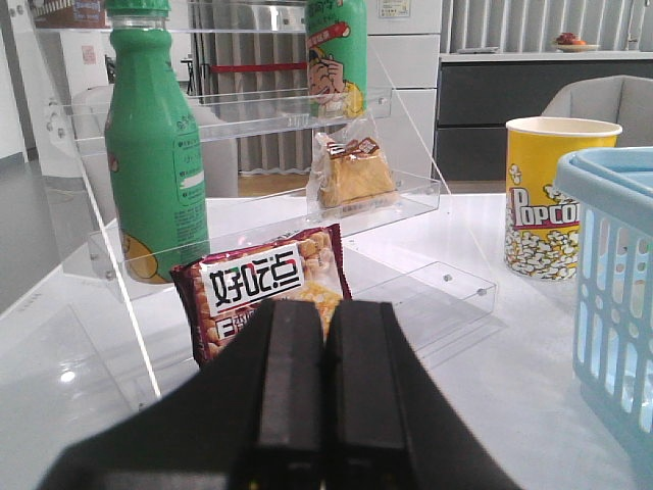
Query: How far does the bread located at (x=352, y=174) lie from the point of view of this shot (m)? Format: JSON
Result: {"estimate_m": 0.479}
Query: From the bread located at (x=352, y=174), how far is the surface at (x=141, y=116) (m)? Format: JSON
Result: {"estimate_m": 0.205}
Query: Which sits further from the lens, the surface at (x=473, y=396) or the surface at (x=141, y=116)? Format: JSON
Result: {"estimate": "surface at (x=473, y=396)"}
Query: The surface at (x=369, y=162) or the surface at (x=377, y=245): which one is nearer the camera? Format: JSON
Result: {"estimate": "surface at (x=369, y=162)"}
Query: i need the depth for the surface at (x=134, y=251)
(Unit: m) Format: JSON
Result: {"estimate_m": 0.370}
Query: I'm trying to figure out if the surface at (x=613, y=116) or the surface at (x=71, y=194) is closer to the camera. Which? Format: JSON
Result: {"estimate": "surface at (x=71, y=194)"}
